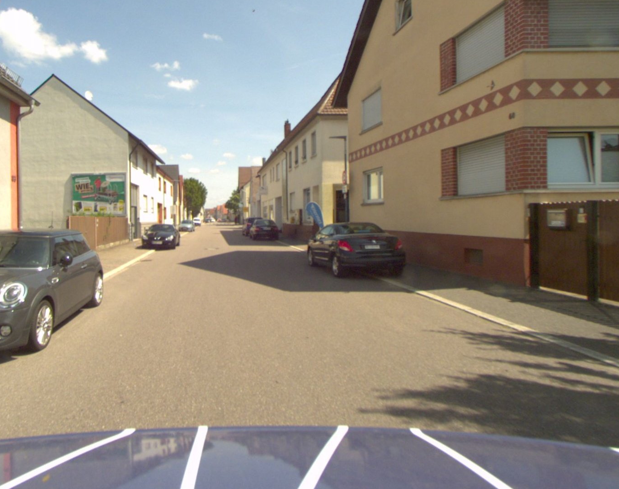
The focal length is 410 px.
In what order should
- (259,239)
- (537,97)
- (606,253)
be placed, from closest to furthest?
(606,253) < (537,97) < (259,239)

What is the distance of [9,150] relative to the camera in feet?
29.9

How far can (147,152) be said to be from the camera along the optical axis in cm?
3138

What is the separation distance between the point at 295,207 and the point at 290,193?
2.26 meters

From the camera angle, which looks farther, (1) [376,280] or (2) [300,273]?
(2) [300,273]

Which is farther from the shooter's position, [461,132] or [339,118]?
[339,118]

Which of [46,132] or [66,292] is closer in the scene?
[66,292]

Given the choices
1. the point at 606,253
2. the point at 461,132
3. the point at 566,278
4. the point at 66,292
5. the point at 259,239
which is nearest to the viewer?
the point at 66,292

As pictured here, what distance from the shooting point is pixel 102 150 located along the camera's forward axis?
80.3 feet

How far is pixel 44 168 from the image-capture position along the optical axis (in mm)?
23890

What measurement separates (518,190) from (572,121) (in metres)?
1.64

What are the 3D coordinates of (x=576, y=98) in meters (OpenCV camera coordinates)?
(5.02, -2.92, 9.64)

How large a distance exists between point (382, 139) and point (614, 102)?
21.6 ft

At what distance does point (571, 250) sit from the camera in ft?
28.6

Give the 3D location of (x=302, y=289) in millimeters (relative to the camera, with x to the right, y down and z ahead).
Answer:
(-292, 1023, 9932)

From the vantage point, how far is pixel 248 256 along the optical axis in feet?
58.2

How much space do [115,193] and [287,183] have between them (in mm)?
13359

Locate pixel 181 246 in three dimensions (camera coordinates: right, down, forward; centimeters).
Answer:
(-740, 17, 2275)

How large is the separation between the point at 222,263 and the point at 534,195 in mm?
9329

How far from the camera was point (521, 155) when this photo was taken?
959cm

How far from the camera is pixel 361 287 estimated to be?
10.6 m

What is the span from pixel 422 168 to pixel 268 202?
3198 cm

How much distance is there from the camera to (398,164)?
47.4 feet
